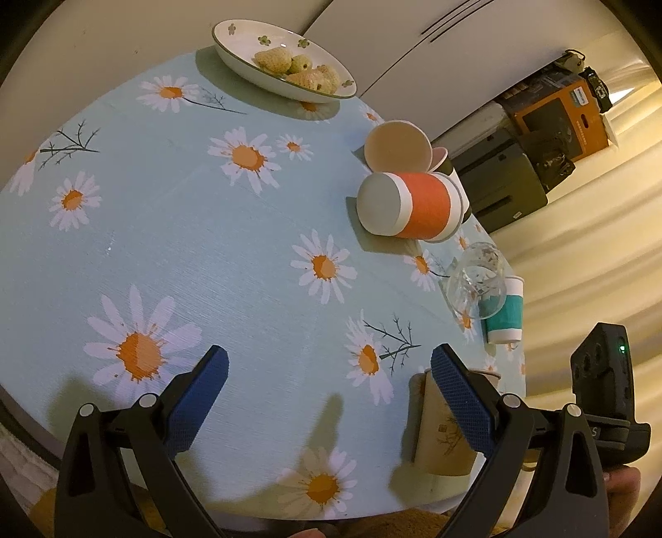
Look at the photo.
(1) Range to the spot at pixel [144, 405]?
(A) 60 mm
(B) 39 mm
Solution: (A) 60 mm
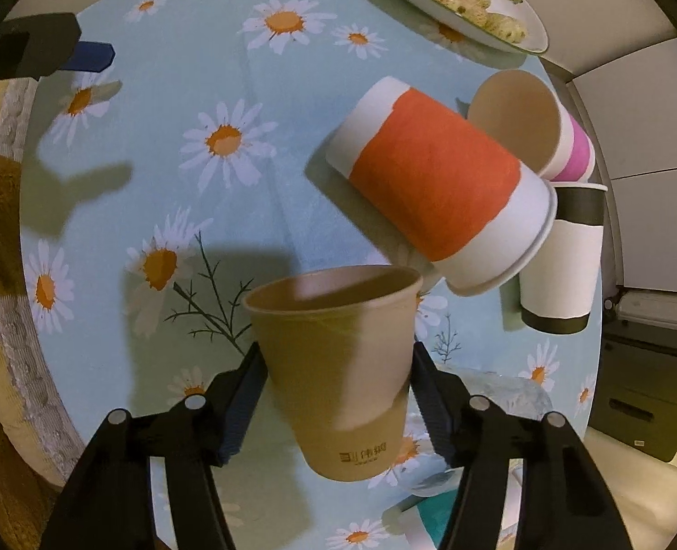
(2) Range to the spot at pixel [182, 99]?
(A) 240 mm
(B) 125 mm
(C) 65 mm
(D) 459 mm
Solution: (B) 125 mm
